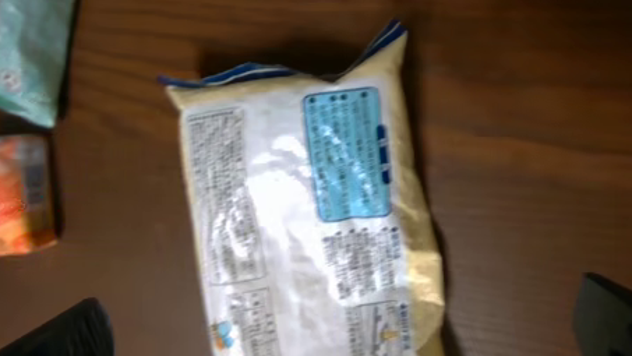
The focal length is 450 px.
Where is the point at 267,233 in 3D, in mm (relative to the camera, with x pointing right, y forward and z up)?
(-23, 215, -26)

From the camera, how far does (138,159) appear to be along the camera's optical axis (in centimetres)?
28.2

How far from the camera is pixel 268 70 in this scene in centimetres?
21.3

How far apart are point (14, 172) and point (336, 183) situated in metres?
0.21

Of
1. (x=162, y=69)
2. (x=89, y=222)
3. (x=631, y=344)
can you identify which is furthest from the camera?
(x=89, y=222)

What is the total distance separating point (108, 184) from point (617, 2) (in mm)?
296

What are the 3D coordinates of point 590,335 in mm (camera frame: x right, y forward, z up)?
(55, 89, -31)

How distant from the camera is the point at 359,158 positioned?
7.87 inches

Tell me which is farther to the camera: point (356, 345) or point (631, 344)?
point (356, 345)

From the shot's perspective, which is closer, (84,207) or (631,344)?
(631,344)

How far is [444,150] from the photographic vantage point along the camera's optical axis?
22.4cm

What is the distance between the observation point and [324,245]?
0.694 feet

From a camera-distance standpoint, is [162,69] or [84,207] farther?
[84,207]

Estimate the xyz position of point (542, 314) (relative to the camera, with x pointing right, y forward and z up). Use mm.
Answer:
(110, 217, -66)

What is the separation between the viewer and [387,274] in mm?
212

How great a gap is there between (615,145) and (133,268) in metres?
0.28

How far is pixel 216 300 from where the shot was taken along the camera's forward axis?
0.22 meters

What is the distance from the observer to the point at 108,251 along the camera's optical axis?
0.970 ft

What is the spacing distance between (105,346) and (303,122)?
125 mm

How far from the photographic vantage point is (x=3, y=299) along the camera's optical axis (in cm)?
32.9

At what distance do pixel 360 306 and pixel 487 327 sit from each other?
67 millimetres

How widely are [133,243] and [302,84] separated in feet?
0.53

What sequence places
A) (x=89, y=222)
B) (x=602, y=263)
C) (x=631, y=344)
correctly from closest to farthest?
(x=631, y=344)
(x=602, y=263)
(x=89, y=222)
